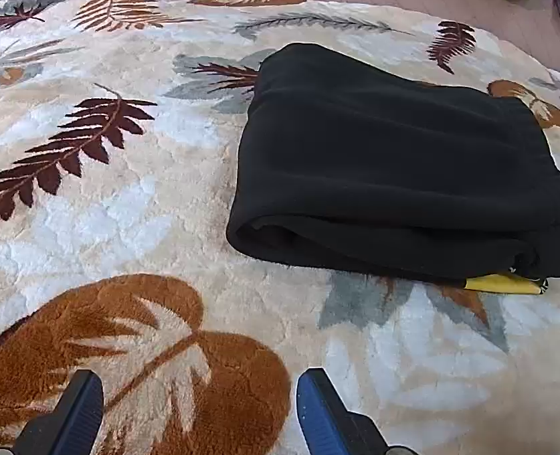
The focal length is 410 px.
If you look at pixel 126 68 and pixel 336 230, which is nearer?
pixel 336 230

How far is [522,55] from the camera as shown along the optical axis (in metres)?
0.545

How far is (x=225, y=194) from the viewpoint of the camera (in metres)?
0.233

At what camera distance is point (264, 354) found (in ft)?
0.547

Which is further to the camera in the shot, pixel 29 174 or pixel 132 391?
pixel 29 174

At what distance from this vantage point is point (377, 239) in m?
0.189

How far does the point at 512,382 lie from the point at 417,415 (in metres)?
0.063

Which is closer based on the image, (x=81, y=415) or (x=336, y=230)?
(x=81, y=415)

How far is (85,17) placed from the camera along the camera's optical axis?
0.423 metres

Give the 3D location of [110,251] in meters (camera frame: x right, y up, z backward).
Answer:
(-0.083, -0.011, -0.191)

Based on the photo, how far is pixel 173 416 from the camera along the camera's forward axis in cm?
14.0

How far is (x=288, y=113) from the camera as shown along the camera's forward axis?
217 millimetres

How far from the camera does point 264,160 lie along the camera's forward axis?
0.198 m

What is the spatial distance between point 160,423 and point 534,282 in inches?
8.69

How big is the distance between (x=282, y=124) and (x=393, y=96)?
2.88 inches

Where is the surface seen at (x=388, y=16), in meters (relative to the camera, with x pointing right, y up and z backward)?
(0.171, 0.310, -0.539)

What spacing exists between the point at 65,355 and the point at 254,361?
0.261ft
